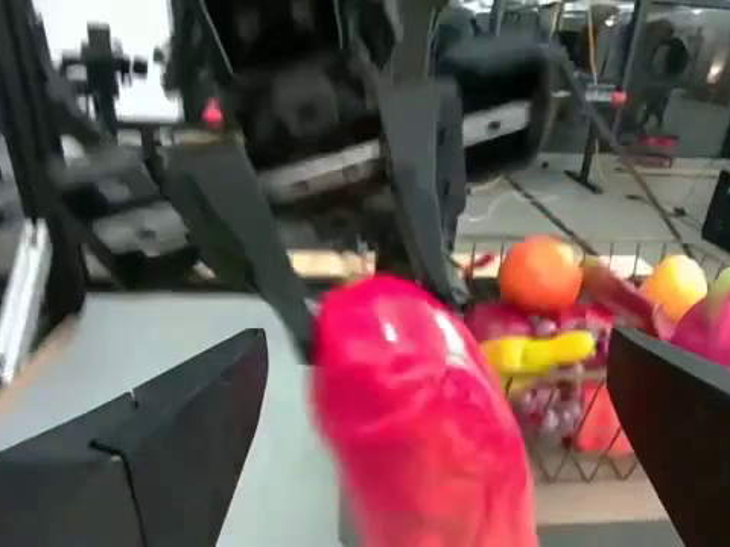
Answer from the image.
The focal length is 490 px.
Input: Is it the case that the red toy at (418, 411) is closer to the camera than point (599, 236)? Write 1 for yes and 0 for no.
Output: 1
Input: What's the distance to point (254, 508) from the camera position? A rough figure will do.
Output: 33 cm
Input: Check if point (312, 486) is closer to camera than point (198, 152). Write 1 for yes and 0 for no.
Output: 0
